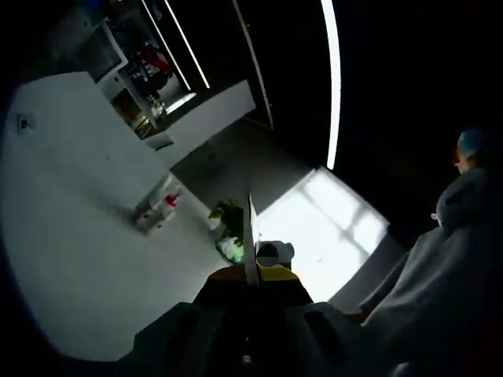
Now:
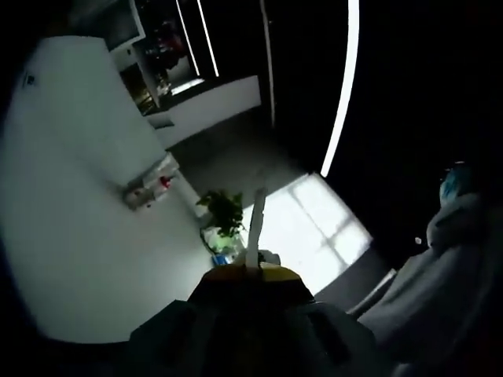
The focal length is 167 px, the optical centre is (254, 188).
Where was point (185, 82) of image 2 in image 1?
[178, 98]
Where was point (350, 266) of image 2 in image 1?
[371, 255]
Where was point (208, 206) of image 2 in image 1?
[221, 218]
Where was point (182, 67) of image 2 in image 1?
[172, 85]
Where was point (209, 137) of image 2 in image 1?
[211, 149]
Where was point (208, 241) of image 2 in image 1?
[226, 252]
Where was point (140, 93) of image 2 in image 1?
[135, 117]
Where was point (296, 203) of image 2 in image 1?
[308, 200]
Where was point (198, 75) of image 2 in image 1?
[189, 90]
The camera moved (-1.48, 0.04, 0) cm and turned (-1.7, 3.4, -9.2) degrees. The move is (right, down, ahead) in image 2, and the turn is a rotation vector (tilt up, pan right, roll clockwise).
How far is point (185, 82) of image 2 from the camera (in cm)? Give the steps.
Match in image 1: (178, 98)
Lens distortion: too large to triangulate
Depth ≈ 474.8 cm
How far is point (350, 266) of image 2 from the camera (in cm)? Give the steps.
Match in image 1: (371, 255)
Lens distortion: too large to triangulate
Depth ≈ 212.0 cm
